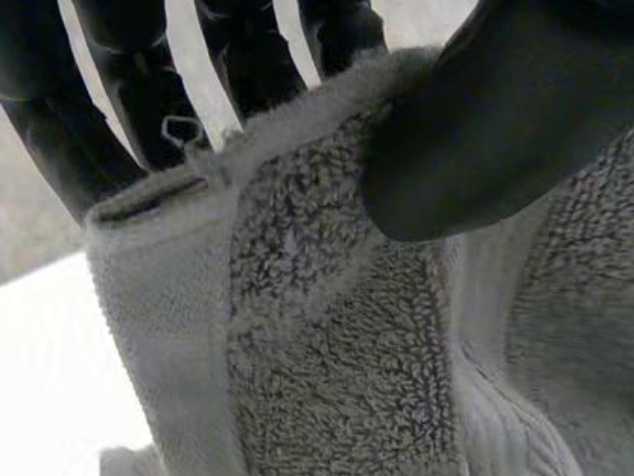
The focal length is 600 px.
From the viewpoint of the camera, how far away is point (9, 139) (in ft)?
1.907

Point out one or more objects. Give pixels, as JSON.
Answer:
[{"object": "towel", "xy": [336, 406]}]

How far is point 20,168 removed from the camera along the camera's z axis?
591 millimetres

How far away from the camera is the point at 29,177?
0.596 m

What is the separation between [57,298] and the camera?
0.512m
